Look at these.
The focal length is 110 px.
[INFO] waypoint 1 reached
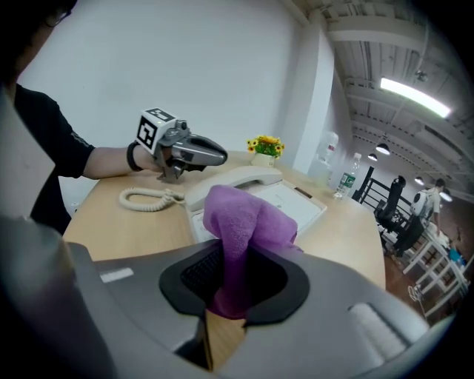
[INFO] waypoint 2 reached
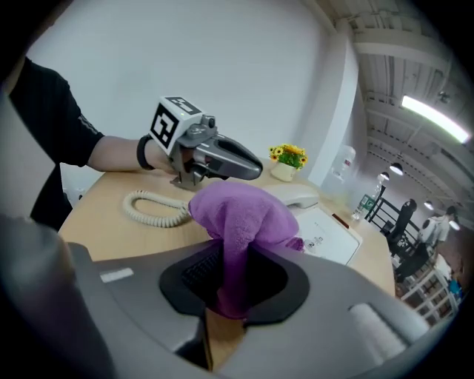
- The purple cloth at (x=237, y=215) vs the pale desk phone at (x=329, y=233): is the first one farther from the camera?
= no
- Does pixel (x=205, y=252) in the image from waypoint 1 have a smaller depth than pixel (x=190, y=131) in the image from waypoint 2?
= yes
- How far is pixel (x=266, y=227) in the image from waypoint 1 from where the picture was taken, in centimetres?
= 9.9
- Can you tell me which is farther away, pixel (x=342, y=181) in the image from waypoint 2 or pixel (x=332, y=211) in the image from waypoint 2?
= pixel (x=342, y=181) in the image from waypoint 2
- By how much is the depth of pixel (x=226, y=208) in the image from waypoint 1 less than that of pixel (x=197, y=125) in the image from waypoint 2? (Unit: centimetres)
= 7.0
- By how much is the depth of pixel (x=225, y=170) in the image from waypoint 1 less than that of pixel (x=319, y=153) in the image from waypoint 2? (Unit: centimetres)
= 47.9
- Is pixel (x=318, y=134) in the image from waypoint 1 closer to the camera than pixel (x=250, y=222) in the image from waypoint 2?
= no
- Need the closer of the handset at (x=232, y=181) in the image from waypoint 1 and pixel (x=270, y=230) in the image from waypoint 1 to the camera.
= pixel (x=270, y=230) in the image from waypoint 1
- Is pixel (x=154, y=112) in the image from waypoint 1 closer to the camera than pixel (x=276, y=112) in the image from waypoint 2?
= yes
